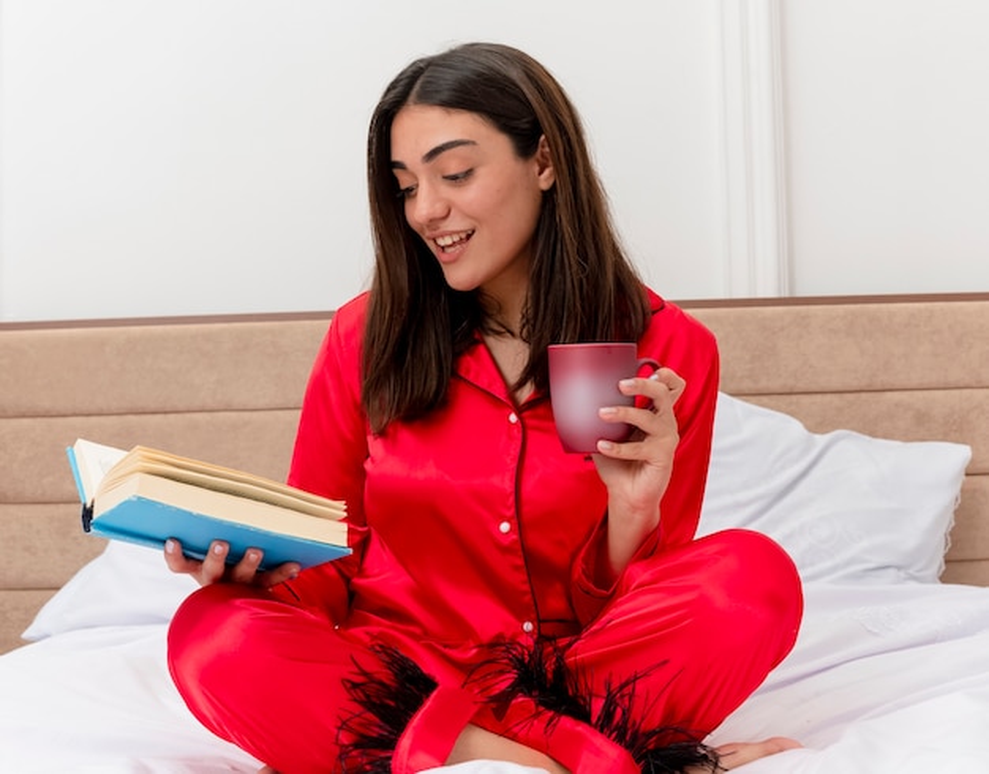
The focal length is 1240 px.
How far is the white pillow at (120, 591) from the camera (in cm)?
215.6
